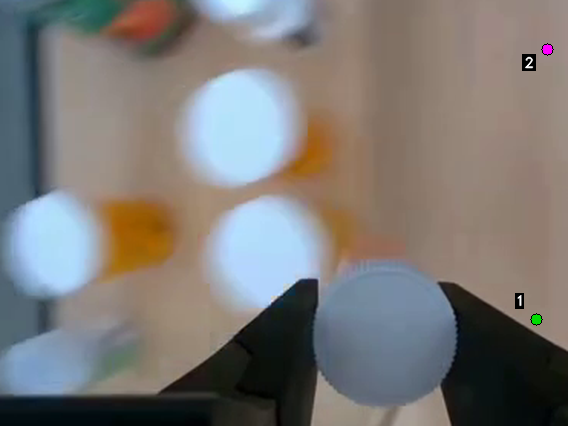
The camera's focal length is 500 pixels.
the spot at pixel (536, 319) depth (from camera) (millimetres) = 343
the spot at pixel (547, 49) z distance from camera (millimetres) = 342
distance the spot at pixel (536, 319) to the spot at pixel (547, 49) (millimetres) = 197
